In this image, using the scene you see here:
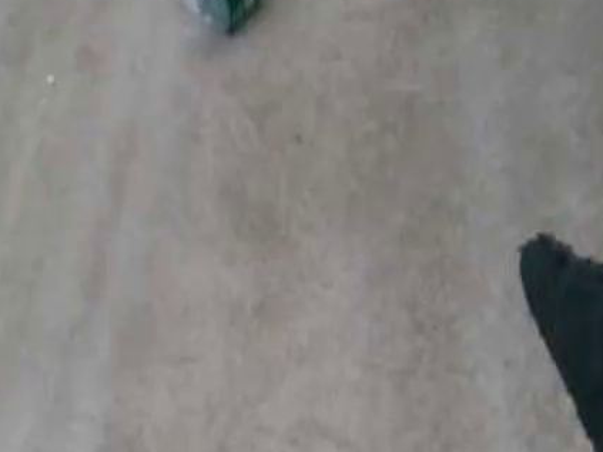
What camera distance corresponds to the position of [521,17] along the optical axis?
625mm

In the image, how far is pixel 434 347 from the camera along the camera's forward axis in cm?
48.5

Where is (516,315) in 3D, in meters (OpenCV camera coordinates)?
(0.138, 0.045, 0.484)

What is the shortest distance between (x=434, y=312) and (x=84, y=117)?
40.9 centimetres

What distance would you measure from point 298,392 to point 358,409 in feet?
0.142

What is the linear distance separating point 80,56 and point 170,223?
26.5 cm

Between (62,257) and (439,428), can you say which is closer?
(439,428)

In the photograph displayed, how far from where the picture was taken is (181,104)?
2.251 ft

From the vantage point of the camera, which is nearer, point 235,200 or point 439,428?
point 439,428

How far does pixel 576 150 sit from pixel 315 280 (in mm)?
197

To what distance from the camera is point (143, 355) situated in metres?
0.538

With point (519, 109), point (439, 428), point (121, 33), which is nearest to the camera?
point (439, 428)

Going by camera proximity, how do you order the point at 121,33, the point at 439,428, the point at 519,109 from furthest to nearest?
1. the point at 121,33
2. the point at 519,109
3. the point at 439,428

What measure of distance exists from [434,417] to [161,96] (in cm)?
38.1

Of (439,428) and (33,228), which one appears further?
(33,228)

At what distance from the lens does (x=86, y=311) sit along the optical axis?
0.576 metres

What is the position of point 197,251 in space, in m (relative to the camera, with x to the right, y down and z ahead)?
(-0.089, 0.017, 0.581)

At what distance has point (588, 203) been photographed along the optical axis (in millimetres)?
516

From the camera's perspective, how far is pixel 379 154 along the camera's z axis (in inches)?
23.02

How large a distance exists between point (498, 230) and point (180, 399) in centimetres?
24.5

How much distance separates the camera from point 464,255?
0.517m

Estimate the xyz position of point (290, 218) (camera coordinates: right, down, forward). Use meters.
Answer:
(-0.011, -0.004, 0.575)

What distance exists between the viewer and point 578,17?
0.607 meters
